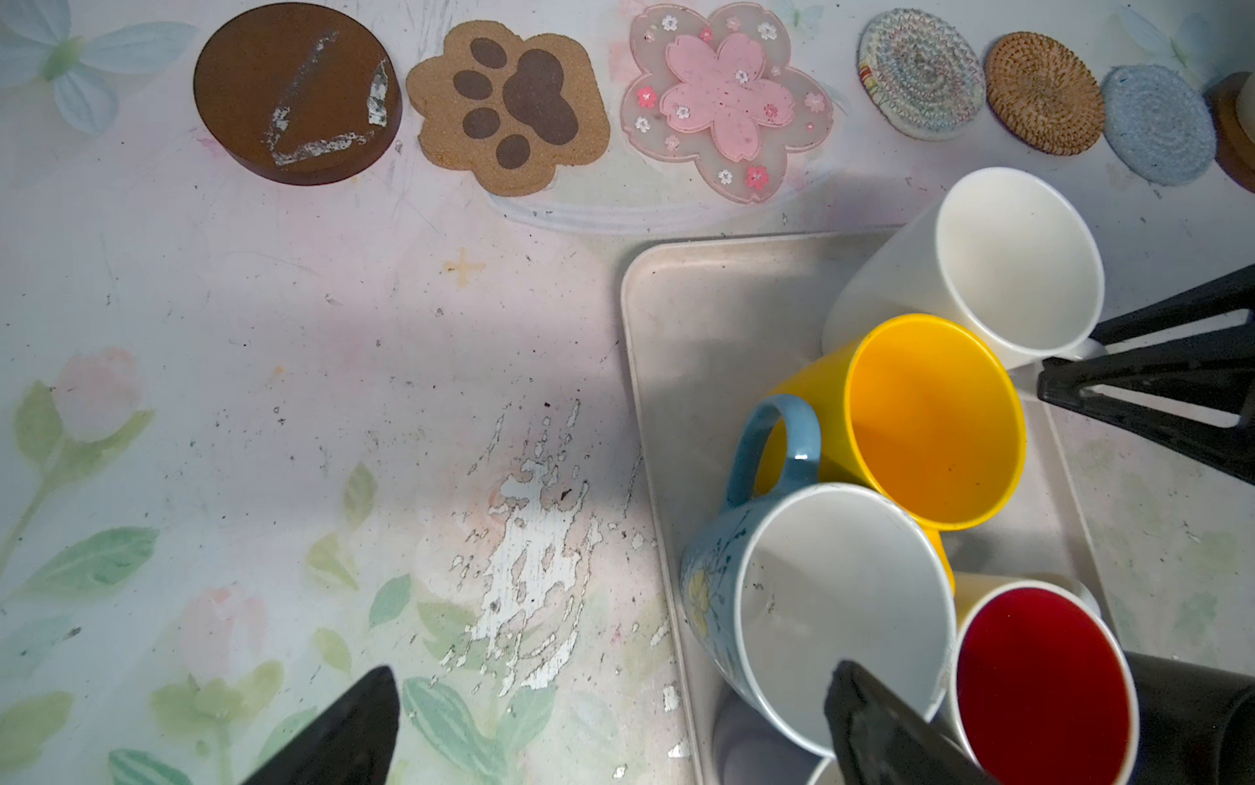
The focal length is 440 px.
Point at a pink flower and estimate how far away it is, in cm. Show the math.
Location: (725, 104)
Endpoints: (665, 57), (786, 124)
Size in the image = sqrt((786 - 665)^2 + (124 - 57)^2) = 138 px
True size ≈ 9.6 cm
Distance = focal length * true size / size in the image = 440 * 9.6 / 138 = 30.6 cm
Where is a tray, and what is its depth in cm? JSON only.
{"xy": [725, 303], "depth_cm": 28.1}
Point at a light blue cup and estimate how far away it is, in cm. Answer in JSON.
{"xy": [856, 606], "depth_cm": 19.8}
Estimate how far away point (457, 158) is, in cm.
26.9
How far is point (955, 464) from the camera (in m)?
0.199
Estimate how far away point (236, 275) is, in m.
0.241
